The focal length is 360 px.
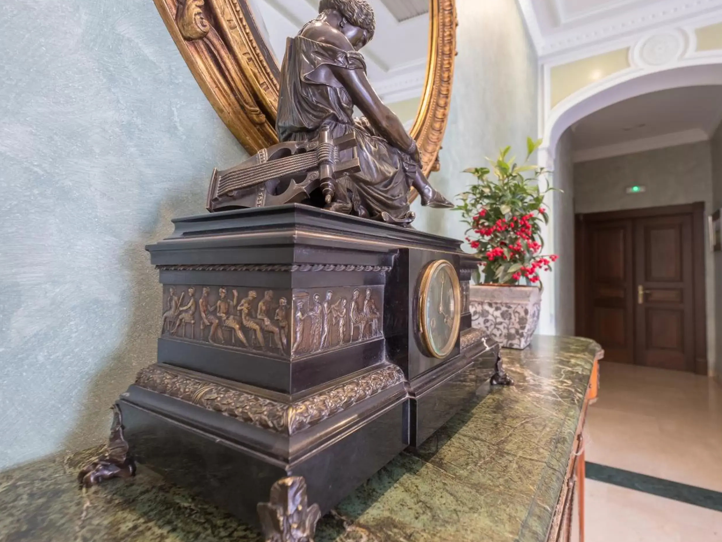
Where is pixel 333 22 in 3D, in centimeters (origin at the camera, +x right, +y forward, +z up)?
(-4, 56, 40)

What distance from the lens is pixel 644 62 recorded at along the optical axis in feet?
7.97

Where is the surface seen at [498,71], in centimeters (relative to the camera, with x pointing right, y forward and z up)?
(78, 194, 112)

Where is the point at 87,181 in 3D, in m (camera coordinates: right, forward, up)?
(-0.37, 0.49, 0.12)

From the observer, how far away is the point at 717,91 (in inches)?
132

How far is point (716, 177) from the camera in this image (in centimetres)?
401

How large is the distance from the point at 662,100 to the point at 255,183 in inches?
191

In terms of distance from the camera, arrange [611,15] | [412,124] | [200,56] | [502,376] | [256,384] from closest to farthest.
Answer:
[256,384]
[200,56]
[502,376]
[412,124]
[611,15]

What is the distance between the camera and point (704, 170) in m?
4.25

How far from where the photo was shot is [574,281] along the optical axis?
193 inches

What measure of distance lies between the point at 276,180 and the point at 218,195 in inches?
3.6

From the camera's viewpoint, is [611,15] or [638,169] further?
[638,169]

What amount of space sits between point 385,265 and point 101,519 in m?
0.40

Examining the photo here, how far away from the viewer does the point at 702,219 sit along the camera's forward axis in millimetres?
4223

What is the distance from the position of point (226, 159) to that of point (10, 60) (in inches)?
11.3

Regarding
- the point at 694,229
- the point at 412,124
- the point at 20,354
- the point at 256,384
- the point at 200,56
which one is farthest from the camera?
the point at 694,229

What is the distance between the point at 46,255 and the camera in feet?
1.52

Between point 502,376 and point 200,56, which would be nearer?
point 200,56

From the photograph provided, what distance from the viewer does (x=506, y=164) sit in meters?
1.28

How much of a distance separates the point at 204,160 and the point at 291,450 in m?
0.52

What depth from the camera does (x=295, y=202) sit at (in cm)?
47

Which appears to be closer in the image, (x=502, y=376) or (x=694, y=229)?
(x=502, y=376)

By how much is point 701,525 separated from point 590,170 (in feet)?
15.4
